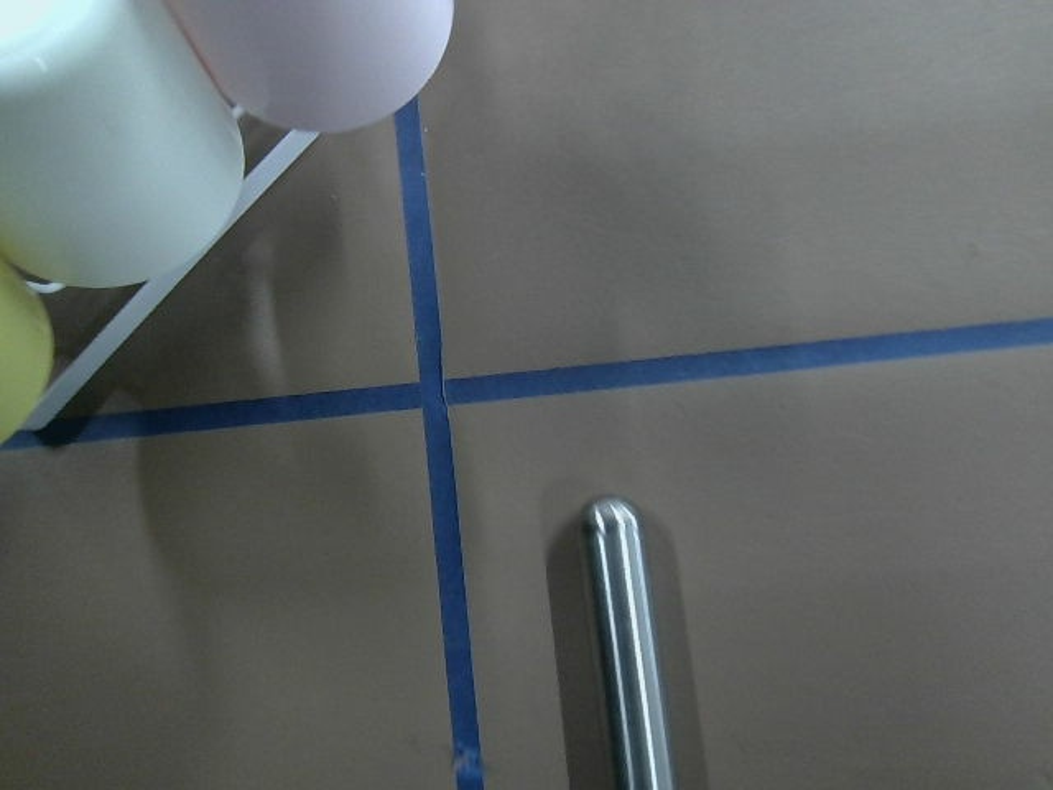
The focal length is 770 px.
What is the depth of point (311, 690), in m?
0.283
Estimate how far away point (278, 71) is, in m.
0.182
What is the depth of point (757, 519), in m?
0.280
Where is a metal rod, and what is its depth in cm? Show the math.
Location: (619, 591)
Opposite edges: (601, 648), (653, 641)
Size in the image = sqrt((653 - 601)^2 + (648 - 641)^2) = 52 px
Actual size: about 1.8 cm
Depth = focal length * actual size / size in the image = 770 * 1.8 / 52 = 26.7 cm
